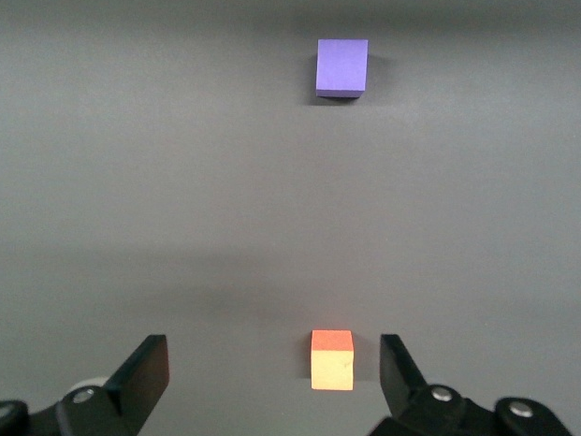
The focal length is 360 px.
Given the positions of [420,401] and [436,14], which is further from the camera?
[436,14]

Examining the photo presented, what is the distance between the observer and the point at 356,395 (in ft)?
1.93

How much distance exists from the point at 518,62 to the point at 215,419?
2.369 ft

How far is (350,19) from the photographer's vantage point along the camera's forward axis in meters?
0.49

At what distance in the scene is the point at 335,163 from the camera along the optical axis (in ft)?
1.74

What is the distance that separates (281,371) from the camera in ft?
1.94

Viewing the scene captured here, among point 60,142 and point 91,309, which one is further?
point 91,309

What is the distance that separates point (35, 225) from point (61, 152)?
13.1 centimetres

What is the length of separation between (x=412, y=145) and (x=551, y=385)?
43.6 centimetres

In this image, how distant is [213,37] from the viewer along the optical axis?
0.51 meters

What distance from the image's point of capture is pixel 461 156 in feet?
1.68

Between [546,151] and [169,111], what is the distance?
0.54 meters

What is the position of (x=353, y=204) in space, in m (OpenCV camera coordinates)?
(0.093, -0.020, 0.537)

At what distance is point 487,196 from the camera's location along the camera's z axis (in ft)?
1.71

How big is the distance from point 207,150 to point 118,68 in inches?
6.95

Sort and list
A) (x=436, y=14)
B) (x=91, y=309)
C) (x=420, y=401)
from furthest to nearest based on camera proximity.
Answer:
(x=91, y=309)
(x=436, y=14)
(x=420, y=401)

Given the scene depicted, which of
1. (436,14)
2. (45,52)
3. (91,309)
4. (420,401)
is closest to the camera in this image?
(420,401)

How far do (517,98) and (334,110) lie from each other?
0.25m

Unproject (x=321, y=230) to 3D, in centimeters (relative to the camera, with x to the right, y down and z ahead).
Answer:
(4.6, 1.9, 54.7)

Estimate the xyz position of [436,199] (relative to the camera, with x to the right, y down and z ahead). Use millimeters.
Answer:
(213, -26, 526)

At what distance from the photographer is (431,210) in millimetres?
529

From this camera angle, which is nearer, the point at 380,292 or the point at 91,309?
the point at 380,292

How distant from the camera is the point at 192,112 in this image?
533 mm
